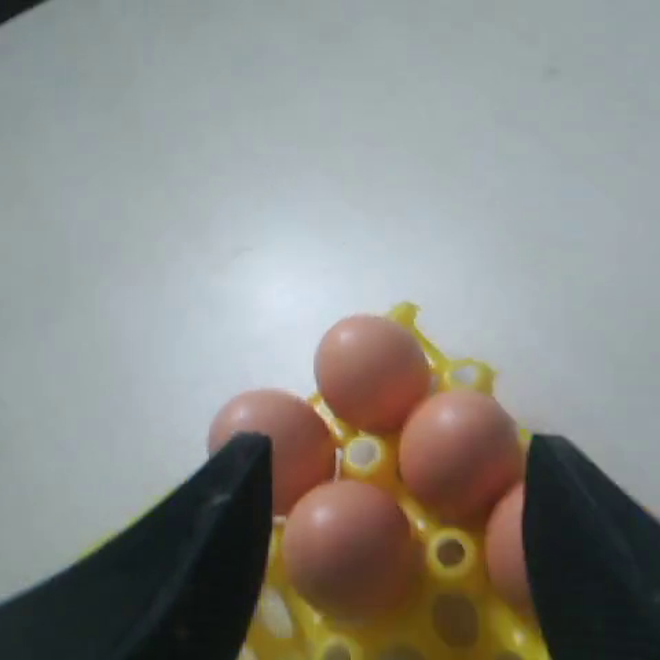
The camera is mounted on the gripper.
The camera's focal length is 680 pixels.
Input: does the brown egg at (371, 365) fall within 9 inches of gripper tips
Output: yes
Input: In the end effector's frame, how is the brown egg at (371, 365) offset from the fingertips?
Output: left by 0.4 inches, down by 1.3 inches and forward by 4.6 inches
